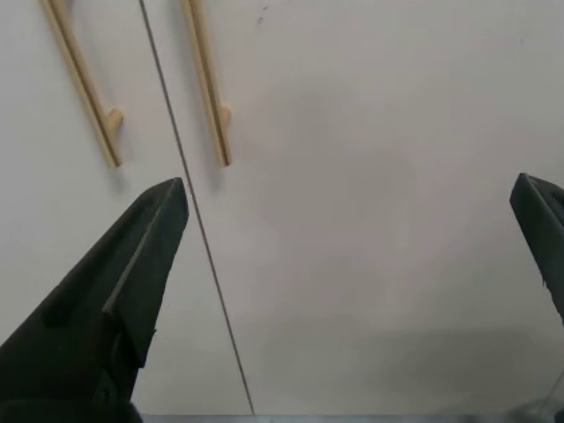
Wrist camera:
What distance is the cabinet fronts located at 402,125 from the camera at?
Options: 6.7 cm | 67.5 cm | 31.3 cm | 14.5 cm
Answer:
31.3 cm
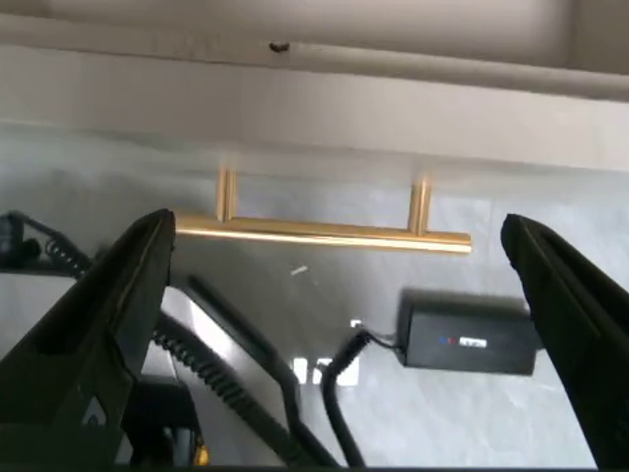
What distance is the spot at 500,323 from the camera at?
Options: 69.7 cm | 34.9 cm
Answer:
69.7 cm
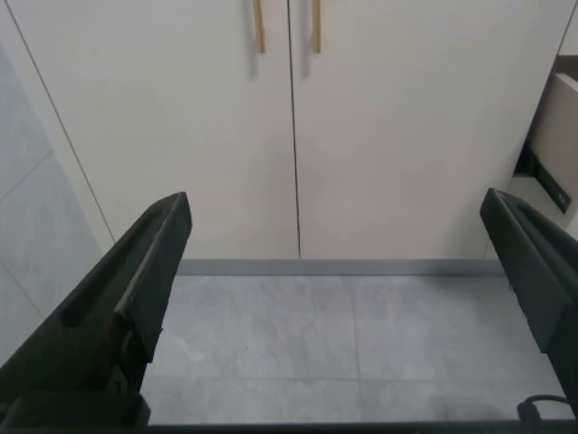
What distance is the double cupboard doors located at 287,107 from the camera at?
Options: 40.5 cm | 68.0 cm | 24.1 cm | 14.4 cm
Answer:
68.0 cm
